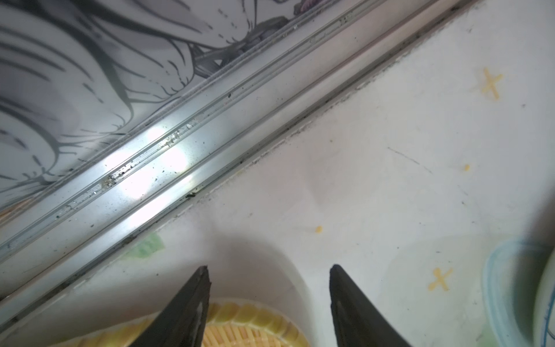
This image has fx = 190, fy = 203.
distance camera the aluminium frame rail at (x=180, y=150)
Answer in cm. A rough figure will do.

~14 centimeters

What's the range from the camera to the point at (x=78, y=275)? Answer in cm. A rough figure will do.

~12 centimeters

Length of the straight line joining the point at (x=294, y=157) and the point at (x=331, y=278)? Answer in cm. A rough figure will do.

~6 centimeters

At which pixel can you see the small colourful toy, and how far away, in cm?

Not in view

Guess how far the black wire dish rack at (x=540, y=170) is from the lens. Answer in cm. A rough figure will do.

No black wire dish rack visible

